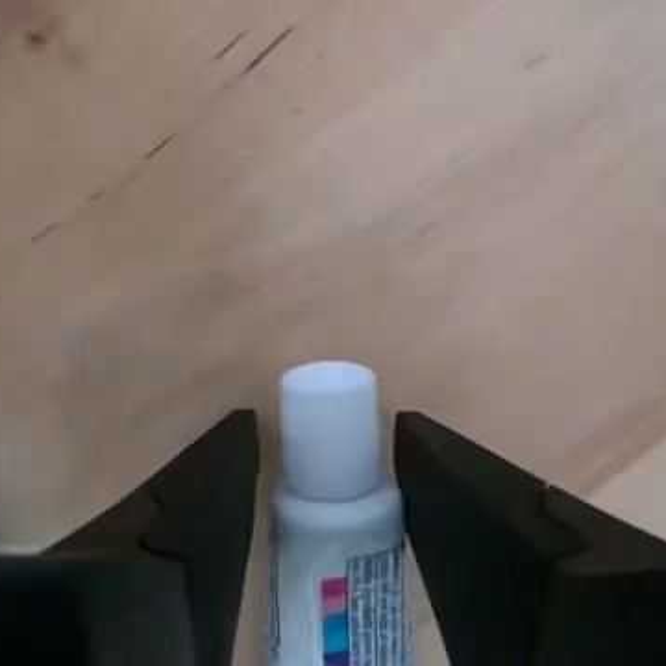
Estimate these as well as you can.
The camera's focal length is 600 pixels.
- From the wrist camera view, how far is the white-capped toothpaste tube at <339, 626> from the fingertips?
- around 31 millimeters
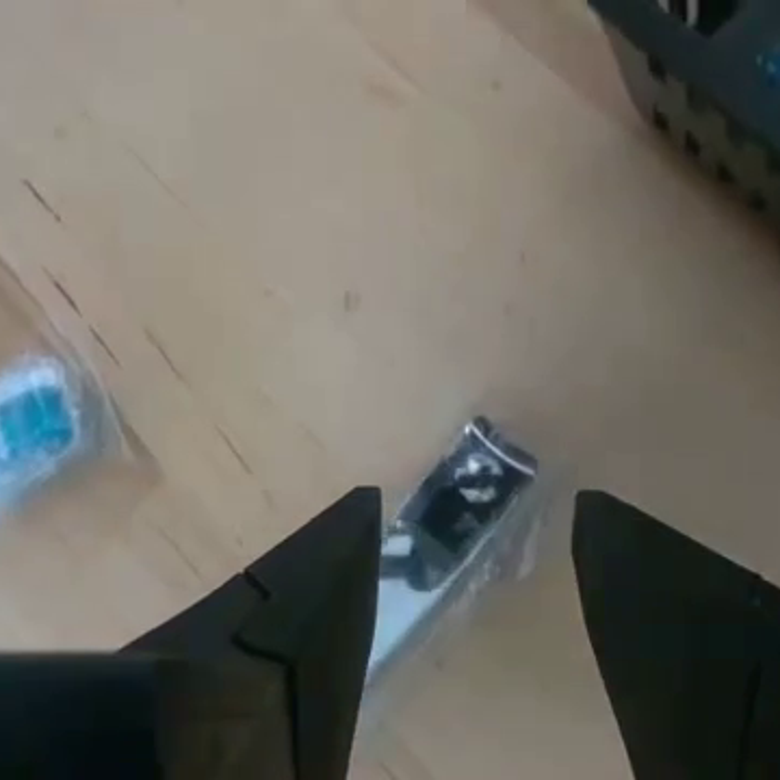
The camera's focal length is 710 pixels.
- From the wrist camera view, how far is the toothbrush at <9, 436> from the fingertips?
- around 98 millimeters
